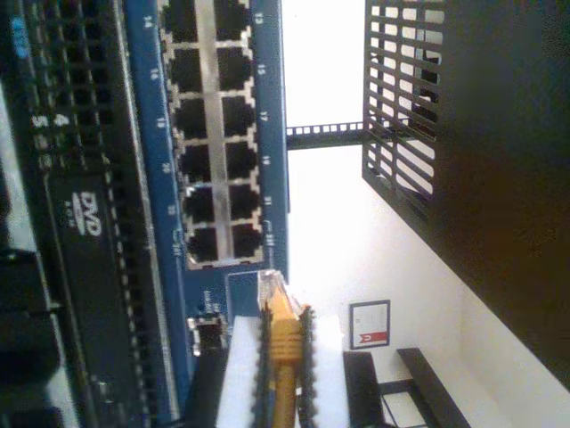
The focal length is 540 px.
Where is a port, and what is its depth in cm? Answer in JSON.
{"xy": [240, 156], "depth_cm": 17.3}
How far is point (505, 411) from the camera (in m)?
4.309
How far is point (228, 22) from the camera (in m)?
0.157
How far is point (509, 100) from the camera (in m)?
0.326
